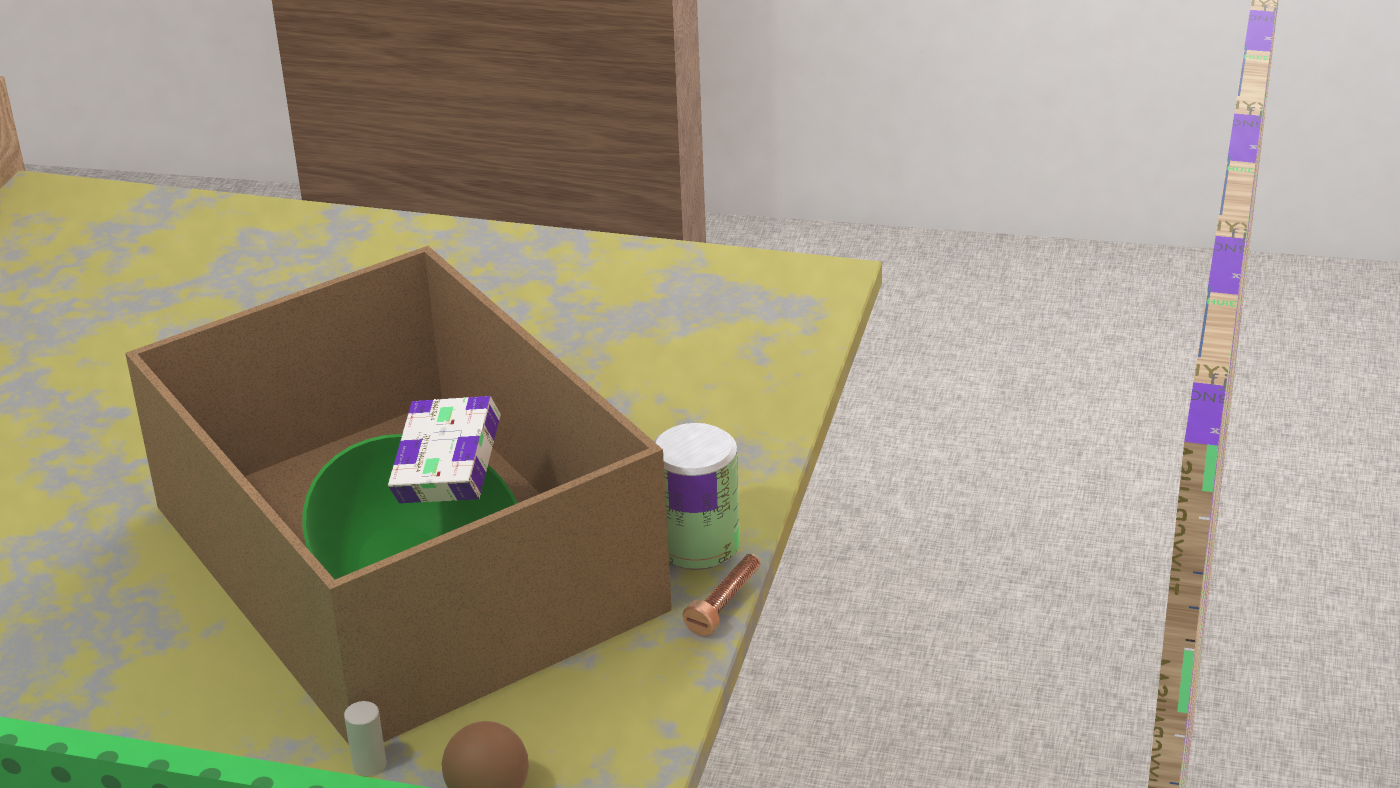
How much distance separates the camera from the ball at <485, 757>, in centimeters? A rough figure will do. Digits only. -> 175
What's the camera-distance offset of pixel <292, 266> beyond the cylinder at <365, 738>, in centimeters? A rough figure will do. Digits only. -> 66
Compute the depth of pixel <474, 485> in camera coordinates. I need it in centimeters. A rough figure will do. Digits only. -> 194
Tell me the distance from the viewpoint to pixel <262, 483>. I need it in centimeters. A rough figure will do. Digits only. -> 214
